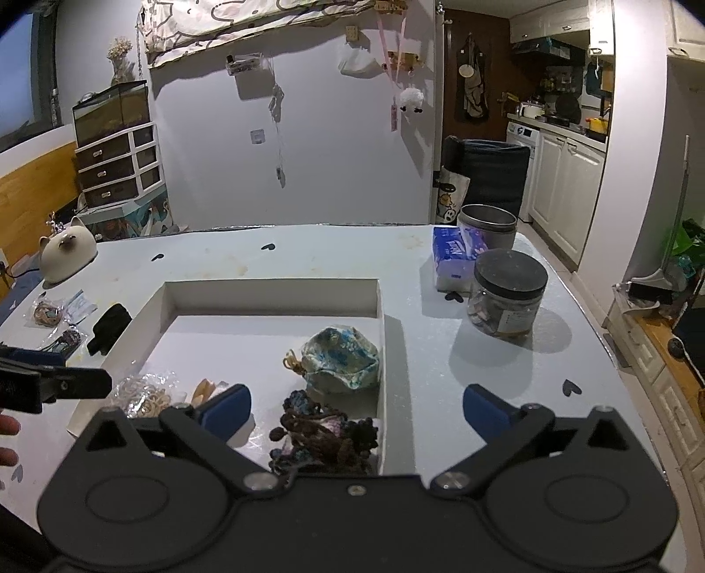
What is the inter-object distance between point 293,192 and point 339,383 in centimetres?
110.5

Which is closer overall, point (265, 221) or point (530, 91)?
point (265, 221)

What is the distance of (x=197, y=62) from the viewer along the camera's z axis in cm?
88.7

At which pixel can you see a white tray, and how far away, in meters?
[273,289], 0.428 meters

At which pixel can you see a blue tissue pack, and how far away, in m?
[456, 258], 0.445 m

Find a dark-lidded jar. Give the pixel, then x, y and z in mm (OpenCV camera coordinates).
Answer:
(507, 293), at (171, -15, 353)

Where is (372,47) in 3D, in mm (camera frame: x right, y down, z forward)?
(44, -897, 877)

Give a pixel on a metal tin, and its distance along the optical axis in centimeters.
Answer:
(487, 225), 52.2 centimeters

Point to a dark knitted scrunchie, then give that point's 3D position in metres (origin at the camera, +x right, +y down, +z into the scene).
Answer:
(326, 437), at (-0.025, 0.097, 0.230)

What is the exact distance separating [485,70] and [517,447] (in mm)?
3447

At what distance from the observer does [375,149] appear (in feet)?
3.685

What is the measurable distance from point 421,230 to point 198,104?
106.8 centimetres

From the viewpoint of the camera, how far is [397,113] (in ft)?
3.368

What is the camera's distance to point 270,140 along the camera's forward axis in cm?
111.5

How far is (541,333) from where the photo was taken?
1.287ft

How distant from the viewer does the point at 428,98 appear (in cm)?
98.4

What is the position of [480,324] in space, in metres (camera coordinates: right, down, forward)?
(0.156, 0.023, 0.405)

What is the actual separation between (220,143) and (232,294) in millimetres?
1012

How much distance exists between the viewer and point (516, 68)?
2300mm

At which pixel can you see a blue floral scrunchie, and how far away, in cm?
(342, 357), 30.6 cm

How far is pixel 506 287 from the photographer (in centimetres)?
35.1
